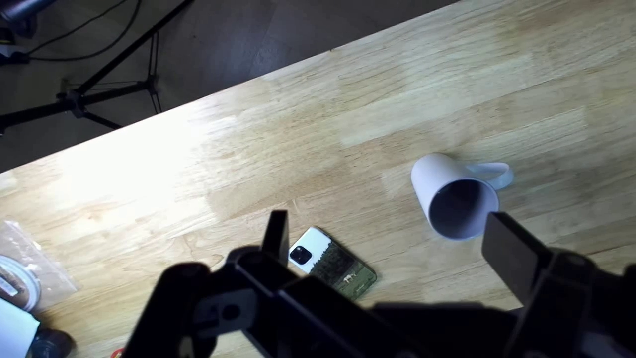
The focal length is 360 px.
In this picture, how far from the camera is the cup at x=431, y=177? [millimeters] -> 467 mm.
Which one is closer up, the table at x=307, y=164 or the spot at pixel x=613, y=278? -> The spot at pixel x=613, y=278.
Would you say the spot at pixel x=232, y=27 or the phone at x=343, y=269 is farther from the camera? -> The spot at pixel x=232, y=27.
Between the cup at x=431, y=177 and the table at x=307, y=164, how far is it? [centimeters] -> 18.4 cm.
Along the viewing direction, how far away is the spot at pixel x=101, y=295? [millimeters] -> 645 mm.
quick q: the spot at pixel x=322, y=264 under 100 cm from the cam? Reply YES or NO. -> YES.
